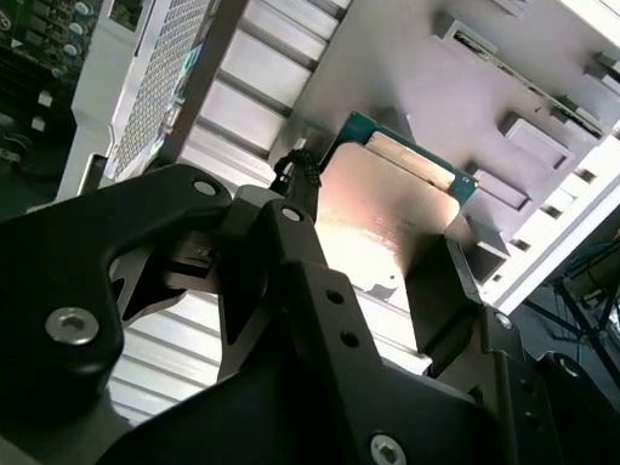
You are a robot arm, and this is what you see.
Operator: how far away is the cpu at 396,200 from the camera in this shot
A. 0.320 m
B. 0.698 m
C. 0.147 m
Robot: C
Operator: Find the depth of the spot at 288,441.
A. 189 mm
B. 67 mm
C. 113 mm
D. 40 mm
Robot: B
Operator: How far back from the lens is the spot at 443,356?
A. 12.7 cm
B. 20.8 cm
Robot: A
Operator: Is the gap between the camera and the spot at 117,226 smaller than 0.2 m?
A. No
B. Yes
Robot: B
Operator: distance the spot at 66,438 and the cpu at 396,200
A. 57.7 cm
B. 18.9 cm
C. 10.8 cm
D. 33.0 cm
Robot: C
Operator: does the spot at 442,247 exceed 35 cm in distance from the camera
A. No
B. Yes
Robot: A
